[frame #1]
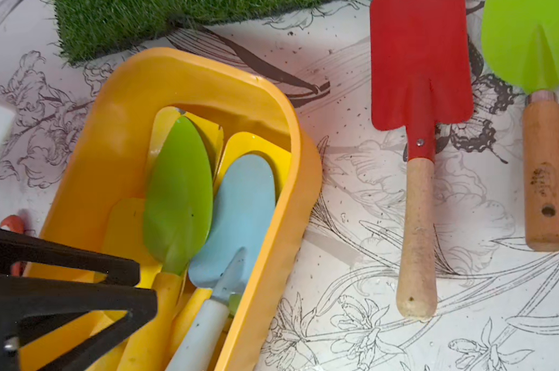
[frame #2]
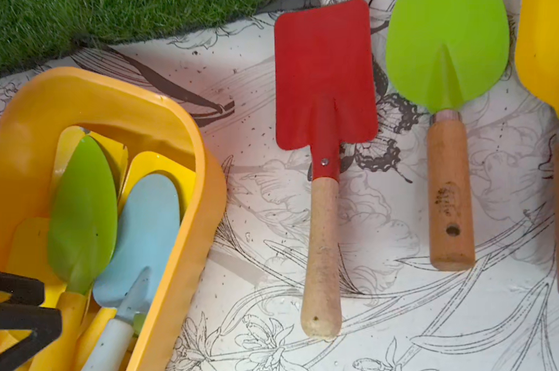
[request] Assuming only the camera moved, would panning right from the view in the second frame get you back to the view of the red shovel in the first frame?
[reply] no
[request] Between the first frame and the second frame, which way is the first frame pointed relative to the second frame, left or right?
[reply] left
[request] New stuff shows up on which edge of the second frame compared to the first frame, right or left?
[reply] right
